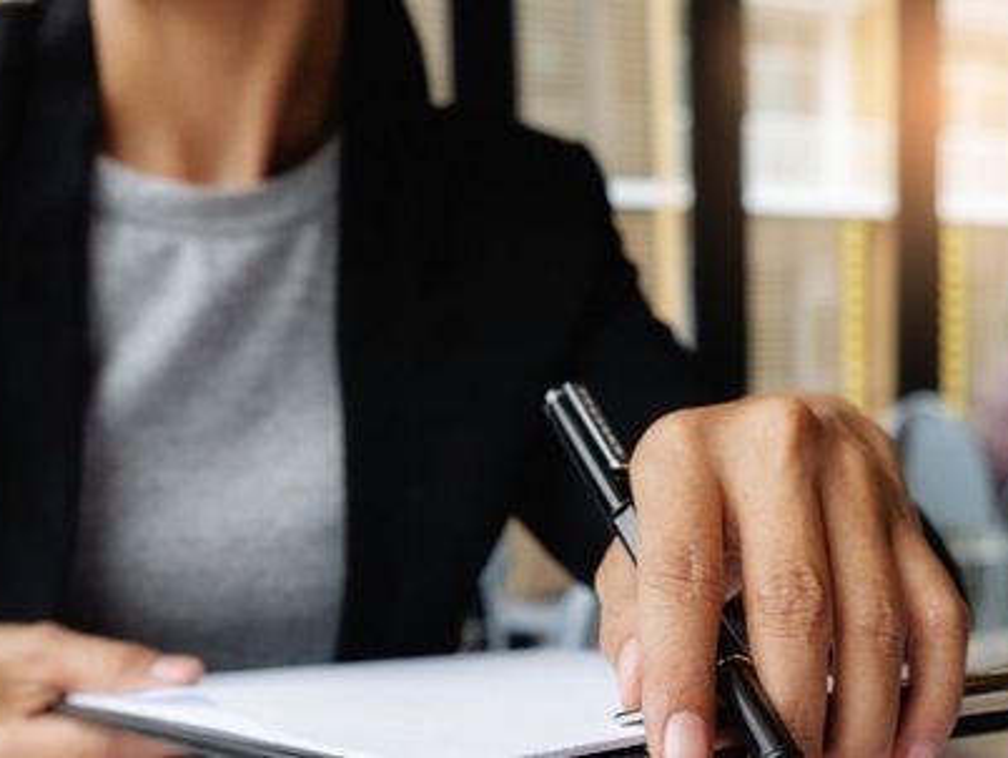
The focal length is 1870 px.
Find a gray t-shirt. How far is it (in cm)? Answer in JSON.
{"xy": [214, 417], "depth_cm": 119.9}
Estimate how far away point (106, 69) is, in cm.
117.0
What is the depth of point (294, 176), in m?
1.215
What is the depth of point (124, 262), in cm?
118.0
